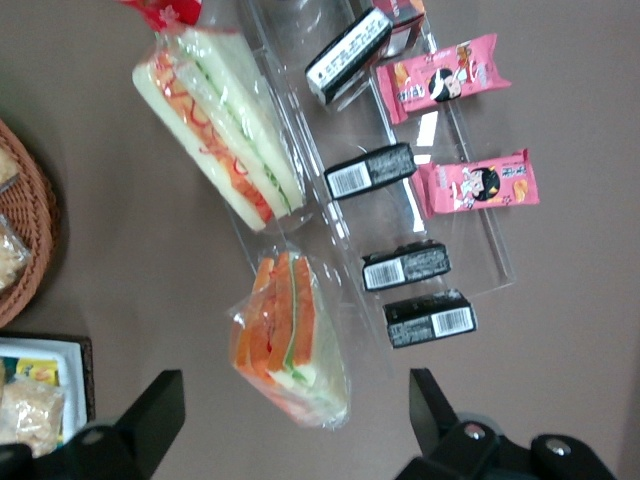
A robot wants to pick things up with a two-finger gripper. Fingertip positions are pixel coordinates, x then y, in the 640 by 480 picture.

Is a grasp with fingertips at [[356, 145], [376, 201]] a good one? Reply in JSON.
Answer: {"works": true}

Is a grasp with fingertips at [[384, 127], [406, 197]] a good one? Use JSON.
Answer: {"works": true}

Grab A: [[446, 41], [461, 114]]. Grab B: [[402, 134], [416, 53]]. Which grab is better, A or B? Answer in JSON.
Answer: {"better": "A", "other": "blocked"}

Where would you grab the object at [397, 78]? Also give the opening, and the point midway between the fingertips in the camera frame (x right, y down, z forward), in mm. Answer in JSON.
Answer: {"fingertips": [[446, 40], [457, 115]], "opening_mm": 76, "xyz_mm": [132, -168, 396]}

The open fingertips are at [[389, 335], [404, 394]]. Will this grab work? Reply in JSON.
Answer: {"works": false, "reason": "finger_hits_object"}

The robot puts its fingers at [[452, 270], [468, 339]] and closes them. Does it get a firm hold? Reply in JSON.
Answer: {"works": true}

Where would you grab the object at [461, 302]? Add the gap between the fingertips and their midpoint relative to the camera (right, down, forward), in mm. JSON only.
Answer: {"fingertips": [[380, 333], [468, 294]], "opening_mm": 88, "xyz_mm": [92, 68, 356]}

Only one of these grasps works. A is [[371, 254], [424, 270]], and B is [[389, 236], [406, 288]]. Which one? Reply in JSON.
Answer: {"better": "B", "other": "too_narrow"}

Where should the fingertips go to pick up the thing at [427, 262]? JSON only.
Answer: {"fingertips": [[392, 235], [406, 287]]}

